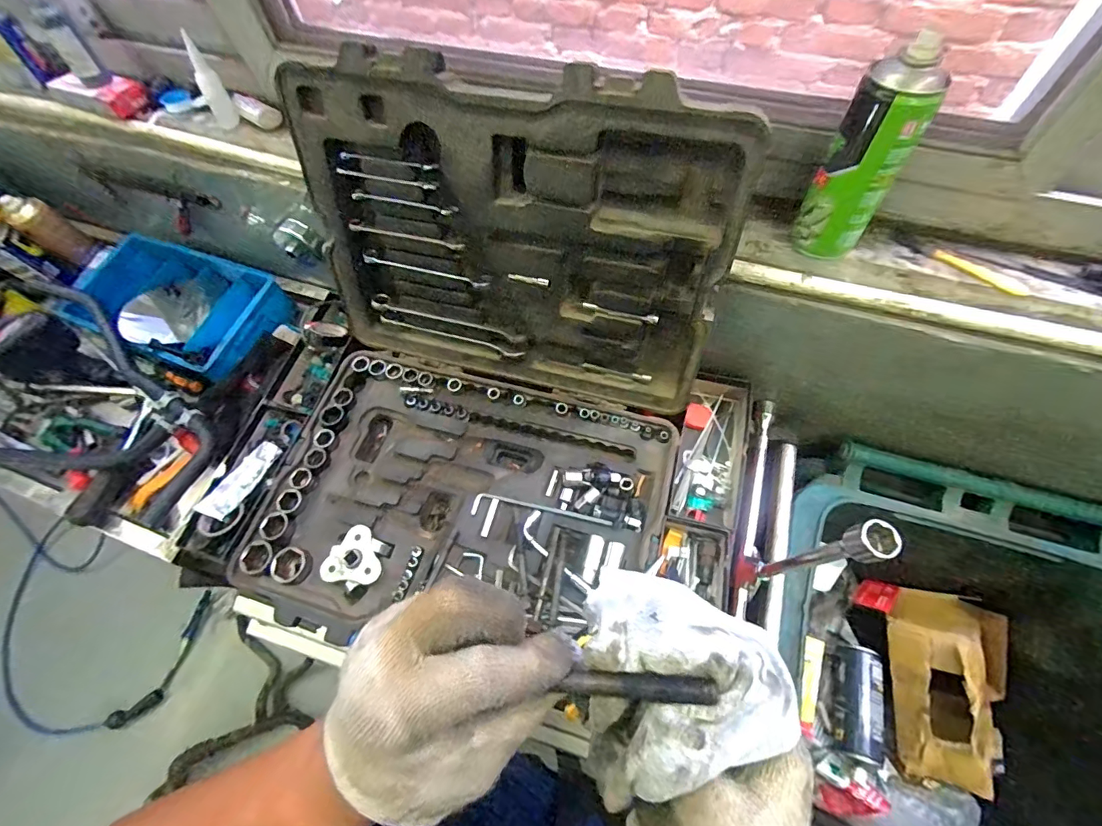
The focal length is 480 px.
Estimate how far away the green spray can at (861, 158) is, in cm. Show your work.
Edge pixels: (937, 32), (803, 254)
Actual span ~ 23.6 cm
Apparent span = sqrt((937 - 803)**2 + (254 - 32)**2) = 259 px
Depth = focal length * actual span / apparent span = 480 * 23.6 / 259 = 43.7 cm
